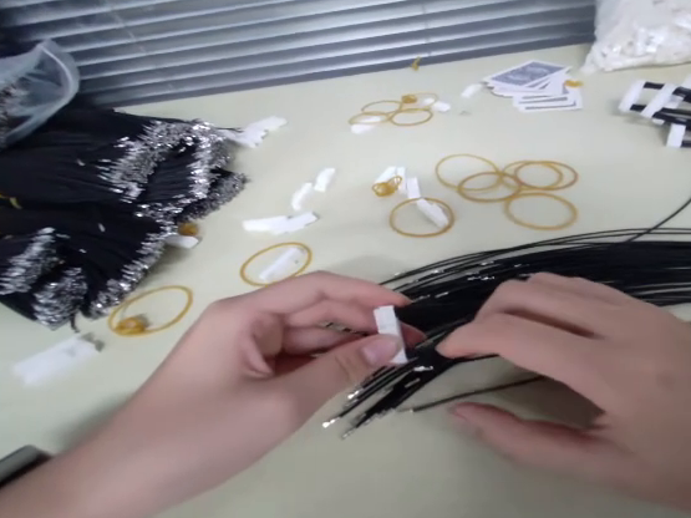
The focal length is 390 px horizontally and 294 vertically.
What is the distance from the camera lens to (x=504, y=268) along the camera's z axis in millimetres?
208

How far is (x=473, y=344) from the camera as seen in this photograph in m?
0.14

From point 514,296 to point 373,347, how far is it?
0.201 feet

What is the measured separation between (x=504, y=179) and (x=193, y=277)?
0.744ft

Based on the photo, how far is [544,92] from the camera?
1.094 ft

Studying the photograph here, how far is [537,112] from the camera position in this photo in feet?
1.04

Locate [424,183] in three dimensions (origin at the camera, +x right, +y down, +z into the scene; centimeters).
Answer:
(5.8, -7.4, 27.8)

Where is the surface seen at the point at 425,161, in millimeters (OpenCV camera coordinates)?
(63, -102, 296)

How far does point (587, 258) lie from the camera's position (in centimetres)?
19.7

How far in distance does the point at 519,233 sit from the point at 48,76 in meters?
0.42

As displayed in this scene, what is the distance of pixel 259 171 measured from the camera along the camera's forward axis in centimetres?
34.4

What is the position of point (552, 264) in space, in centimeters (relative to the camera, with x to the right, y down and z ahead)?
(11.2, 0.5, 20.1)

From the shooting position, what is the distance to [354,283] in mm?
164

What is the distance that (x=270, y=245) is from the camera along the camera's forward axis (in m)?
0.27

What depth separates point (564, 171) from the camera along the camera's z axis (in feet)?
0.83
